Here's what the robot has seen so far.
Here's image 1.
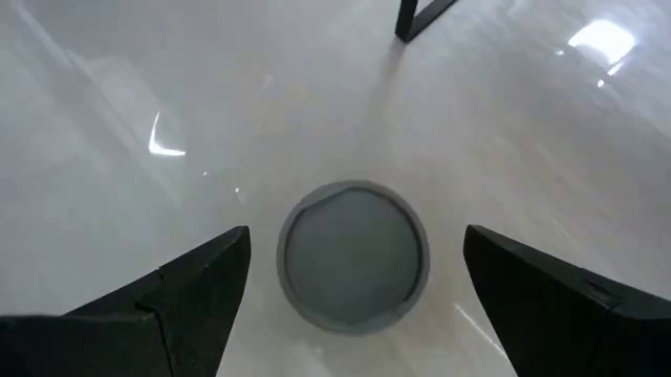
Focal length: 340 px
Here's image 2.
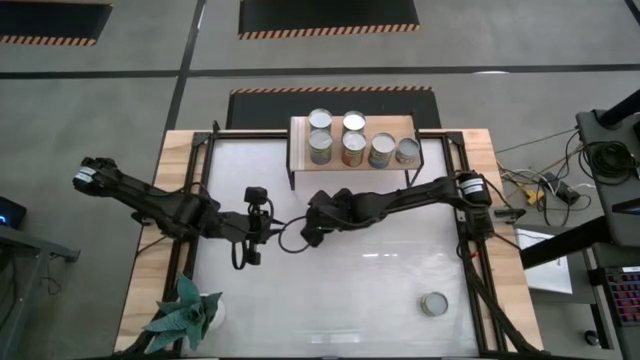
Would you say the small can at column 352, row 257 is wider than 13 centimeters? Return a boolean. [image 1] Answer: false
